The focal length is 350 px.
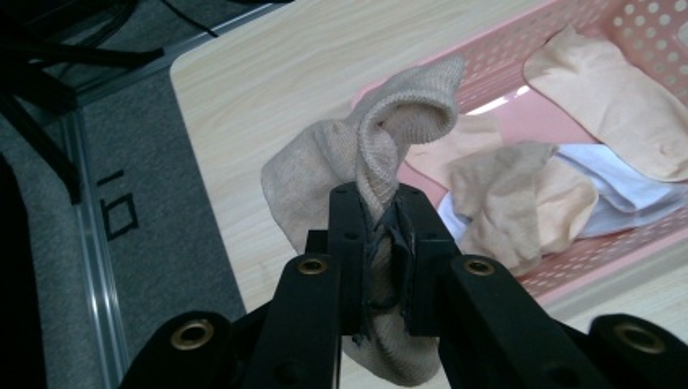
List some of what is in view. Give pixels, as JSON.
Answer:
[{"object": "tan sock", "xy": [357, 153]}]

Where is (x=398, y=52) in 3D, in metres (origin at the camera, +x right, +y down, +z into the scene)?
(0.061, -0.161, 0.398)

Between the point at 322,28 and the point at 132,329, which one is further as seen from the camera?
the point at 132,329

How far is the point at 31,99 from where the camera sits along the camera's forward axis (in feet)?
3.756

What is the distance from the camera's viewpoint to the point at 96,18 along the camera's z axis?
136.7 centimetres

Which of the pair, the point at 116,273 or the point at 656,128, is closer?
the point at 656,128

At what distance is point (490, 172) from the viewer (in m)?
0.308

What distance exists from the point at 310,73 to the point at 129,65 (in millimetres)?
1138

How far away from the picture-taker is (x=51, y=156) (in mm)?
1101

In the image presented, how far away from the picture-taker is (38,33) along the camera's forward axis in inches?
52.63

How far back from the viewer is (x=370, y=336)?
93 mm

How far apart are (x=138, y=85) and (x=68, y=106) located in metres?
0.266

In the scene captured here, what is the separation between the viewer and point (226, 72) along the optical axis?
0.425 metres

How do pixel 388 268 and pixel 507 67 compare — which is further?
pixel 507 67

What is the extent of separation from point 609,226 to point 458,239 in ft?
0.430

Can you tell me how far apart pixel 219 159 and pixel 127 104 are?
3.531 feet

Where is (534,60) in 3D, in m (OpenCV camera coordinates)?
(0.199, -0.140, 0.365)

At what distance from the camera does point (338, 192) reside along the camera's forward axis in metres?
0.114
